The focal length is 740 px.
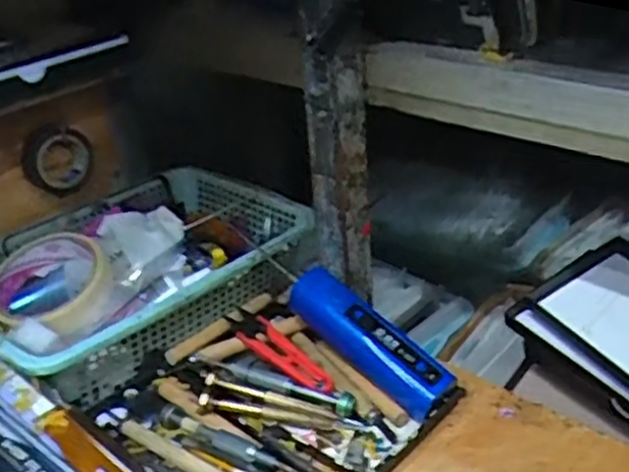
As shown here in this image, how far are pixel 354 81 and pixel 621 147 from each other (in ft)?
0.587

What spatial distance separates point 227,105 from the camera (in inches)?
35.30

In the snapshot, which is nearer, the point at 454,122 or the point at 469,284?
the point at 454,122

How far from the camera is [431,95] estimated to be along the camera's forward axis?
1.493ft

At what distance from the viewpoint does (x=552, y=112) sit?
1.308 ft

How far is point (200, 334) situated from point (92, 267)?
11.7 cm

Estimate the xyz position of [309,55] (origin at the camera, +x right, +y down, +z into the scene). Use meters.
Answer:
(-0.003, -0.115, 0.470)

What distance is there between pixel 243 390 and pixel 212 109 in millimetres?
498

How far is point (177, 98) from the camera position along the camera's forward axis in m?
0.945

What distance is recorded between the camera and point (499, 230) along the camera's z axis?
2.753 feet

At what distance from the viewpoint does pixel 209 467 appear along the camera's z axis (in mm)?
462

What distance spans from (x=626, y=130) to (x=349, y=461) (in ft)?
0.855

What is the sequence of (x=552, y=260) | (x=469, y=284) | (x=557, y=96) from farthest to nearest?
(x=469, y=284) → (x=552, y=260) → (x=557, y=96)

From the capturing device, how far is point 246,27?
54.4 centimetres

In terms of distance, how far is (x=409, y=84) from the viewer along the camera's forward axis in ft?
1.509

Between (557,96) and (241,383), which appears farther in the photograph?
(241,383)

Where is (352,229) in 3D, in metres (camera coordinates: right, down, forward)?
(0.027, -0.004, 0.526)

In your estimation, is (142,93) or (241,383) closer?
(241,383)

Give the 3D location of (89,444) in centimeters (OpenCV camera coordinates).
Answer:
(-13.5, 12.5, 44.7)

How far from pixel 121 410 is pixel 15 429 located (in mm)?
94

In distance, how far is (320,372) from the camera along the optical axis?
1.757 feet

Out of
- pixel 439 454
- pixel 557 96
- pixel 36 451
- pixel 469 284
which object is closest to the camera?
pixel 557 96

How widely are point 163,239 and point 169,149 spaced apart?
0.457 meters
